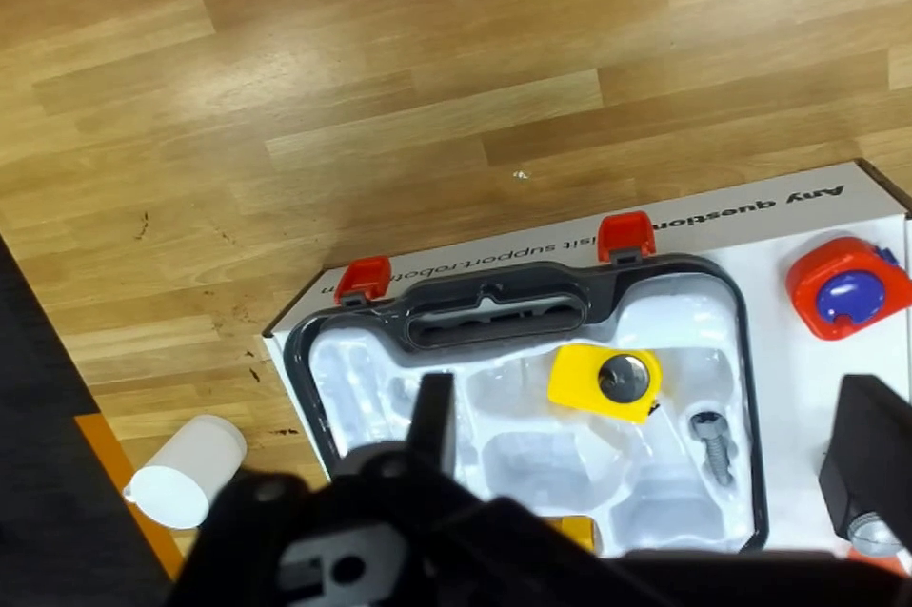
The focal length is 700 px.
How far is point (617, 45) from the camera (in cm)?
47.7
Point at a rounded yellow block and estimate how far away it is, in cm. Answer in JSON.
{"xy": [586, 380], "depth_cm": 41.3}
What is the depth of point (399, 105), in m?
0.512
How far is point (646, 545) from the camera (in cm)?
45.9
